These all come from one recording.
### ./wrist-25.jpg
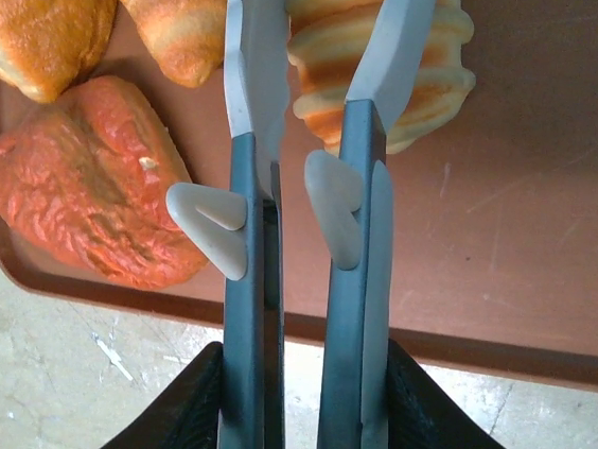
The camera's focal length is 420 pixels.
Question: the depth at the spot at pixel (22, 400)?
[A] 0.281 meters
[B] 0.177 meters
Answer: A

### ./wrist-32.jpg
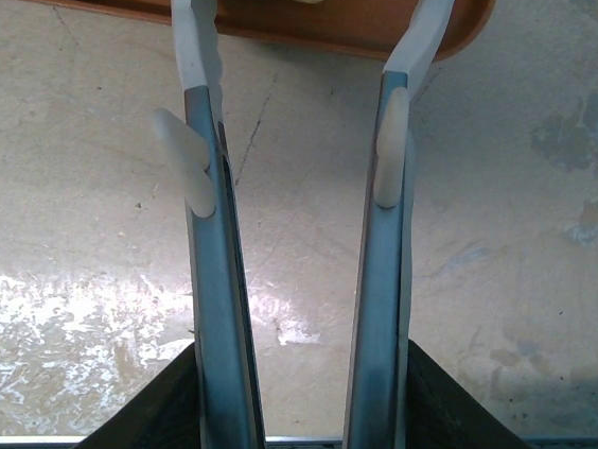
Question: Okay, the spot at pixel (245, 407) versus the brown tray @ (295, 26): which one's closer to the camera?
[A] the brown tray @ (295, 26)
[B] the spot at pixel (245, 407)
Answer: B

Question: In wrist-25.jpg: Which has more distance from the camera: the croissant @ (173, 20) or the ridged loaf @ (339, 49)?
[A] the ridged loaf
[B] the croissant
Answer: B

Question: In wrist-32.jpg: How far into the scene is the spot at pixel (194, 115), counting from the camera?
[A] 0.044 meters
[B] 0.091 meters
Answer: B

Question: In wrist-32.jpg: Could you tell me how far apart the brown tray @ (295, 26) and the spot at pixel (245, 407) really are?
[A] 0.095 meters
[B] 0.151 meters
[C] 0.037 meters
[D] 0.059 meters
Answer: B

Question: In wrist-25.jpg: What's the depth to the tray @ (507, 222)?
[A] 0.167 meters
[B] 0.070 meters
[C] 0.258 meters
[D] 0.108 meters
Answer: A

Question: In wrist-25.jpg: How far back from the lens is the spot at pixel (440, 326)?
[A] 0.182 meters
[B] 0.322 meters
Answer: A

